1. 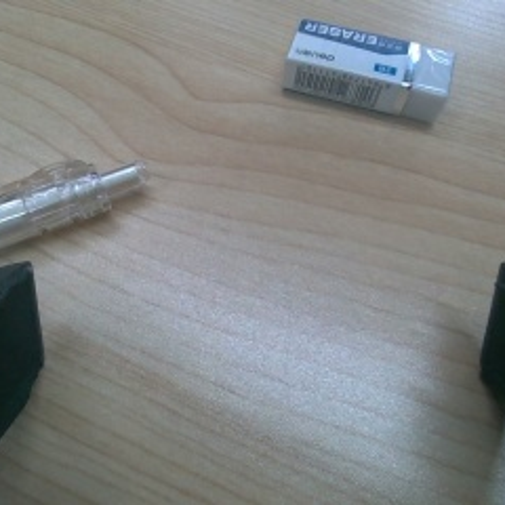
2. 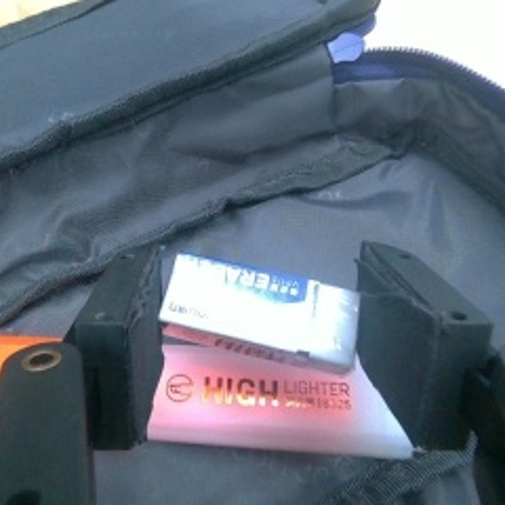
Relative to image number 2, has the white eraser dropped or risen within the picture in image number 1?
Risen
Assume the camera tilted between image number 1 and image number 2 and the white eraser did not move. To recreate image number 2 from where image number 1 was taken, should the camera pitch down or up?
Up
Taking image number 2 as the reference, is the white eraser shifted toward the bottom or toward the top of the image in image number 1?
Toward the top
